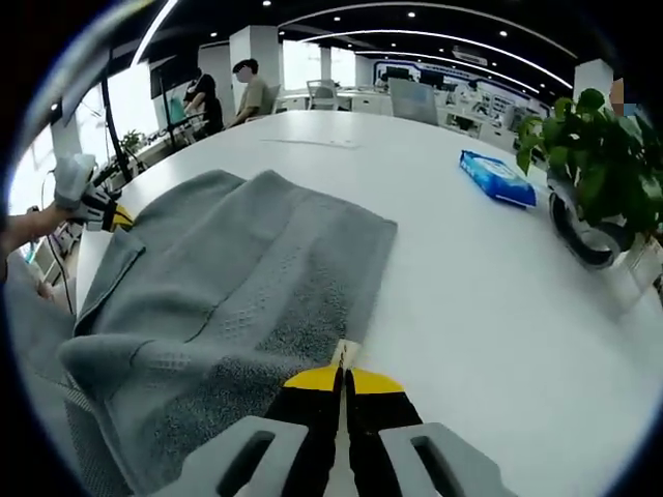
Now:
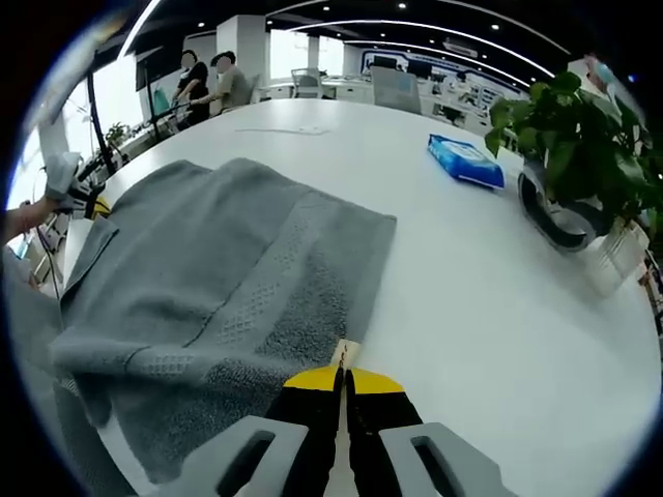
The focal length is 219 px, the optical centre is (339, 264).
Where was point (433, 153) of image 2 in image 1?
[467, 171]
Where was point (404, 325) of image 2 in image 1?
[474, 358]
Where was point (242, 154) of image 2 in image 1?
[274, 167]
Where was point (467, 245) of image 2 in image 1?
[515, 271]
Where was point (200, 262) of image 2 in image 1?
[248, 293]
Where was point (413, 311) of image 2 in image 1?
[480, 342]
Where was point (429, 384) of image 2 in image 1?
[496, 411]
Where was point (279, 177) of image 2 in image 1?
[324, 195]
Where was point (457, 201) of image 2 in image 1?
[498, 223]
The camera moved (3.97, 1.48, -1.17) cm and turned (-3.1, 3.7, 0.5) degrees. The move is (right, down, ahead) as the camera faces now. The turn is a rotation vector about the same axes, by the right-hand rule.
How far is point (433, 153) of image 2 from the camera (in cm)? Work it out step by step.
Match in image 1: (467, 171)
Lens distortion: too large to triangulate
Depth ≈ 36.0 cm
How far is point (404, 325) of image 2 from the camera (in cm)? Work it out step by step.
Match in image 1: (474, 358)
Lens distortion: too large to triangulate
Depth ≈ 13.7 cm
